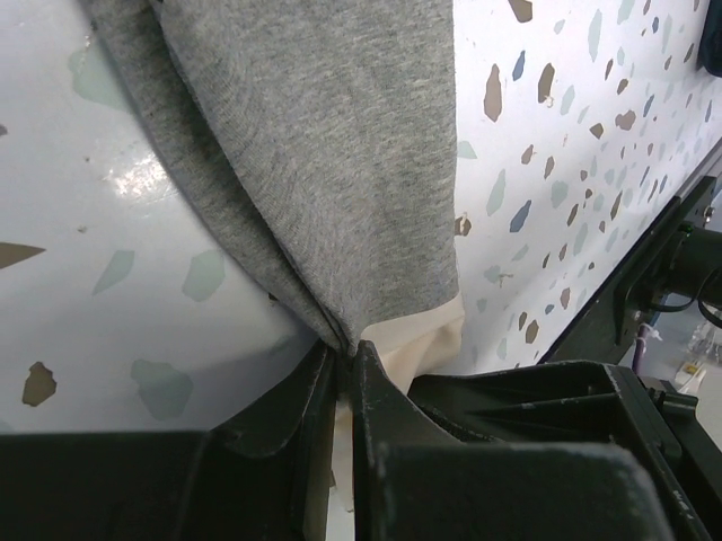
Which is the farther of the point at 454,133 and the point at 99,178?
the point at 454,133

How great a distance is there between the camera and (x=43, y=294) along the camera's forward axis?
0.296ft

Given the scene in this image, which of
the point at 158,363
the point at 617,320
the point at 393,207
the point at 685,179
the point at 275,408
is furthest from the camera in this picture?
the point at 685,179

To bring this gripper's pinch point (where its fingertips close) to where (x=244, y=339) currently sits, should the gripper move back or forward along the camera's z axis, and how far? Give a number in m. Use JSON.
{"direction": "back", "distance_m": 0.020}

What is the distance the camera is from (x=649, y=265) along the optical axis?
36.4 centimetres

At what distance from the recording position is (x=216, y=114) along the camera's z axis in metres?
0.093

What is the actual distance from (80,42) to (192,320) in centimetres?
6.6

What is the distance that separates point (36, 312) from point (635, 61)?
29.9 centimetres

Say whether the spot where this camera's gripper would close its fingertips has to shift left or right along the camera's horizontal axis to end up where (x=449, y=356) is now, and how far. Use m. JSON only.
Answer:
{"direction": "right", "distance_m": 0.041}

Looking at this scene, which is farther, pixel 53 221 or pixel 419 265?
pixel 419 265

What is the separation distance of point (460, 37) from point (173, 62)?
0.099 metres

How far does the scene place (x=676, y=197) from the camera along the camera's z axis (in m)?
0.401

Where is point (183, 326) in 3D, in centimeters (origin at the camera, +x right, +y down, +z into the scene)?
(-4.8, 1.4, 11.4)

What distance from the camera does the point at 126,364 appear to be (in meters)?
0.107

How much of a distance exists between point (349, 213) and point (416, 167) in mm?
26

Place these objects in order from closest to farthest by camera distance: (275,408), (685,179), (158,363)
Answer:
(275,408), (158,363), (685,179)

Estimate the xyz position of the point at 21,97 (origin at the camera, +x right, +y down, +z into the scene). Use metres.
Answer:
(-0.062, -0.032, 0.078)

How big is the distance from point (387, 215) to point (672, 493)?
10.4cm

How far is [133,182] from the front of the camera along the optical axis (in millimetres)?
95

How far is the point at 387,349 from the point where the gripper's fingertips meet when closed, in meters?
0.018

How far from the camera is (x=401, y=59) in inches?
4.76

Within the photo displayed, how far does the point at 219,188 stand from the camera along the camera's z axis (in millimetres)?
103

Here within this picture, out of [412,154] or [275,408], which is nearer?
[275,408]

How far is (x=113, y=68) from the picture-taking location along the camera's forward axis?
3.37 inches

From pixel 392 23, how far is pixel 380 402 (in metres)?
0.098

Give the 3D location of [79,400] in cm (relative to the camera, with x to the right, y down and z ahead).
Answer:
(-6.8, 3.0, 10.2)

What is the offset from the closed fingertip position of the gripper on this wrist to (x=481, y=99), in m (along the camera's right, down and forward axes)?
(0.051, -0.090, 0.017)
